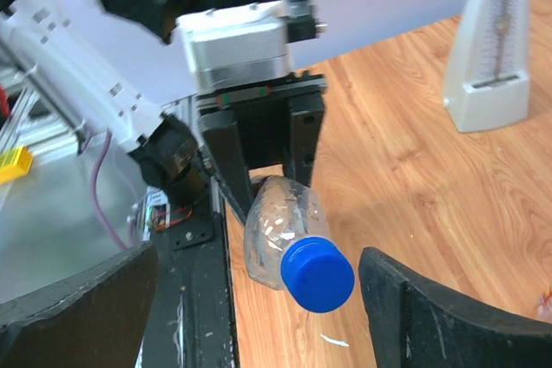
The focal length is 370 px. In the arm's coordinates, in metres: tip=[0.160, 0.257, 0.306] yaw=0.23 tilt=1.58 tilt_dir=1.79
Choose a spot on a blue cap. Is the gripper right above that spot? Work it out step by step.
Blue cap: at (318, 275)
Spot straight below the gripper: (276, 287)
Offset right in the image ≈ 0.021 m
Offset up in the image ≈ -0.003 m
Image right, in the arm's axes = (cos(yaw), sin(yaw)) = (cos(0.23), sin(0.23)) = (0.974, 0.228)
Image up, in the arm's axes = (-sin(yaw), cos(yaw)) = (-0.228, 0.974)
Move = offset right × image right + offset up × image up = 0.021 × (0.974, 0.228) + (-0.003) × (-0.228, 0.974) = (0.021, 0.002) m
Goal = tip + move = (0.160, 0.257) + (0.021, 0.002) = (0.181, 0.259) m
Length of the move = √(0.021² + 0.002²) = 0.021 m
Lined up (within 0.02 m)? 0.021 ≥ 0.02, so no
